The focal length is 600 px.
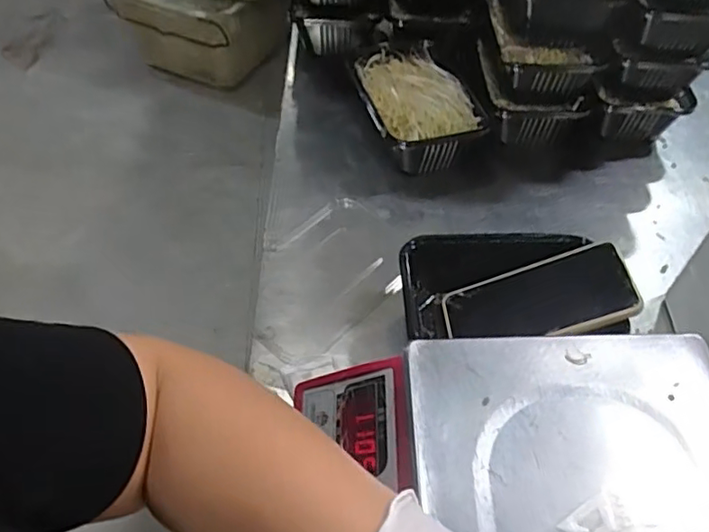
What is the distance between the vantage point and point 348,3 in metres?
0.73

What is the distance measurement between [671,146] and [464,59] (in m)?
0.27

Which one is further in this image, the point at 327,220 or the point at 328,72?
the point at 328,72

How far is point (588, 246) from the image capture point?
1.674 ft

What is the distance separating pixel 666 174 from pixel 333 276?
40.1 centimetres

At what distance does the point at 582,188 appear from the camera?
0.65m

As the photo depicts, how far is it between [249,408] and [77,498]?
8.4 centimetres

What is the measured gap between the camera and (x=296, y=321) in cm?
55.4

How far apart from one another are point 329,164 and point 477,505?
0.44 m

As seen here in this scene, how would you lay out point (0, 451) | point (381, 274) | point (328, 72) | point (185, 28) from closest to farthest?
point (0, 451) < point (381, 274) < point (328, 72) < point (185, 28)

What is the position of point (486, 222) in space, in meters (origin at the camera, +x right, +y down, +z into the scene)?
(0.139, -0.046, 0.626)

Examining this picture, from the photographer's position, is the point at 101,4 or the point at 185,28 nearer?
the point at 185,28

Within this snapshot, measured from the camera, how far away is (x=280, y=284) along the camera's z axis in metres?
0.58

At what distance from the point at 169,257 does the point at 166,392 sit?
1.62 m

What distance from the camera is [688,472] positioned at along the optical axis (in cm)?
36.0

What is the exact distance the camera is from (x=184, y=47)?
188.9 cm

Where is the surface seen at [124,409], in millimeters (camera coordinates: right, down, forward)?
(-112, 71, 304)

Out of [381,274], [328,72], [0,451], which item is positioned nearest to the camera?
[0,451]

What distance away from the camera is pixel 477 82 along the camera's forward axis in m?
0.74

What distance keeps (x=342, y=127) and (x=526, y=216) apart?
0.24 metres

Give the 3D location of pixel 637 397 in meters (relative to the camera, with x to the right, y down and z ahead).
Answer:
(0.189, 0.088, 0.388)

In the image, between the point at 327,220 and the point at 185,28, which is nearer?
the point at 327,220

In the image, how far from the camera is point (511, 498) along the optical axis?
1.160 ft
